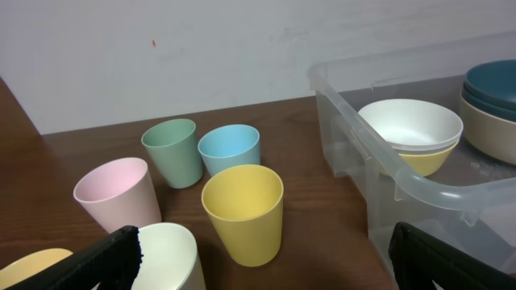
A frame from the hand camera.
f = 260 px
Q1. Is the dark blue bowl at 489,80 positioned less than 0.3 m from the arm's fingertips? True or false?
A1. false

Q2. Should the hand be moved left or right to match up with the beige bowl at 489,131?
A2. right

Q3. From fingertips to the yellow cup at 243,192, what's the distance in m?
A3. 0.191

